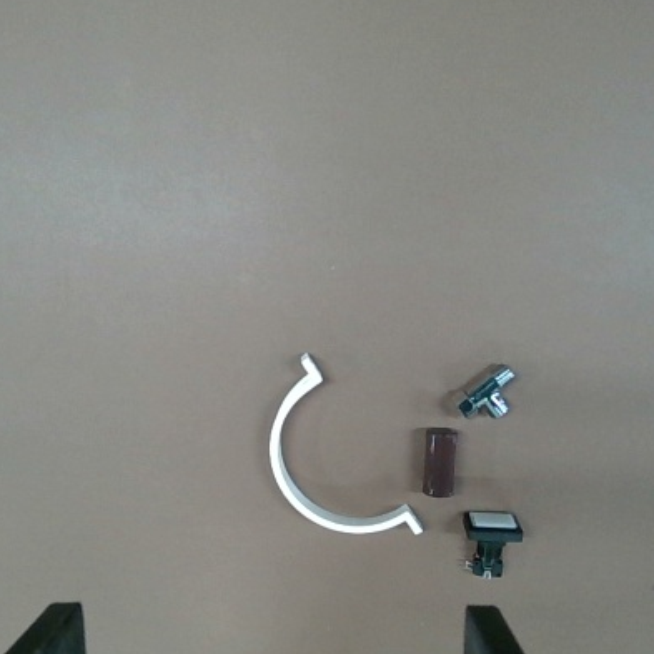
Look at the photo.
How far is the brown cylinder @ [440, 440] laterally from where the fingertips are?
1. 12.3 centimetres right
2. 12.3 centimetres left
1. 12.3 centimetres right
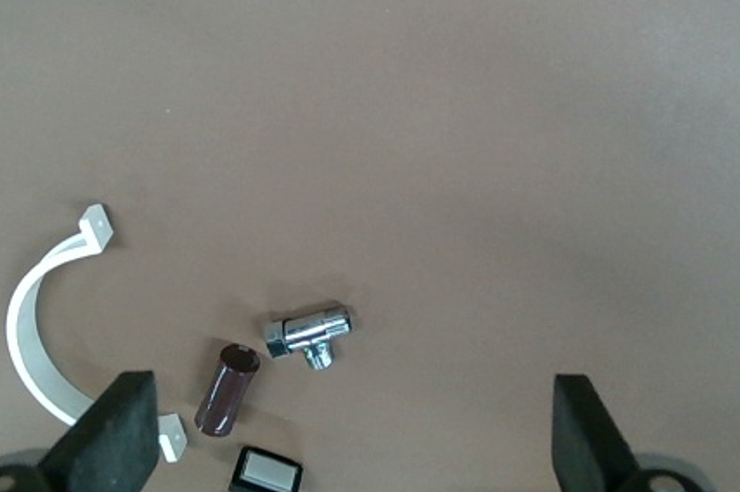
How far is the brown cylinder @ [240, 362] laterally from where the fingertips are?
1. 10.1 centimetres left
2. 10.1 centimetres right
1. 10.1 centimetres left
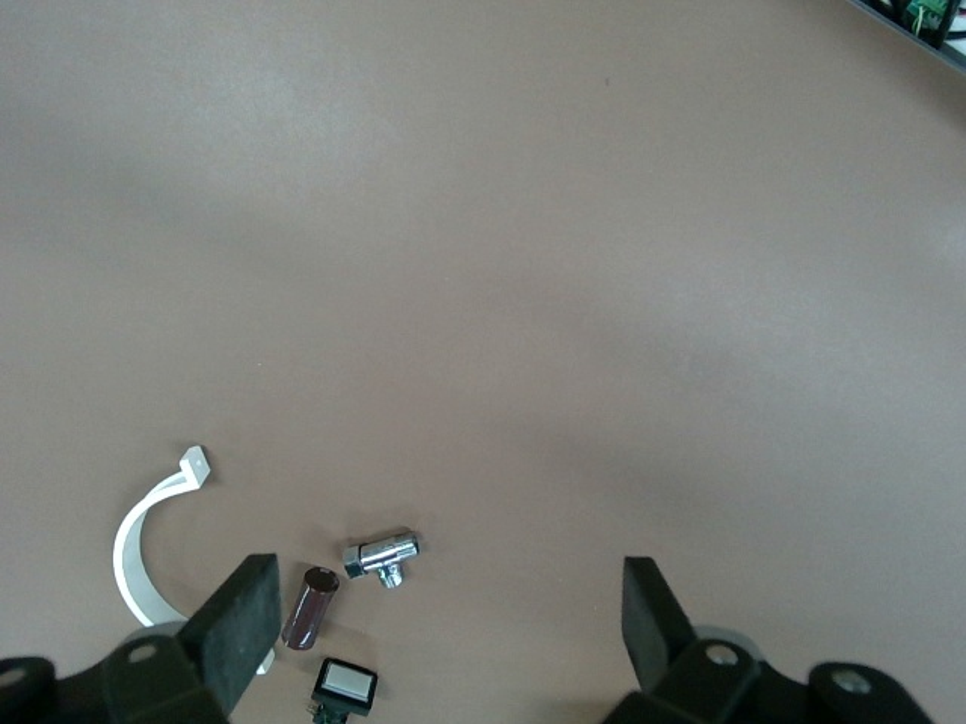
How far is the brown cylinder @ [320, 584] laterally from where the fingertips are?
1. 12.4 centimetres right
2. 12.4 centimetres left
2. 12.4 centimetres left
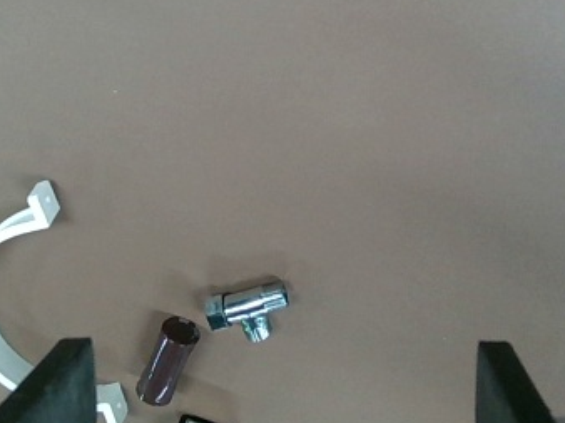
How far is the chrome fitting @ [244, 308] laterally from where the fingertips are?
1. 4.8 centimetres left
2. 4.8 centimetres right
1. 4.8 centimetres left
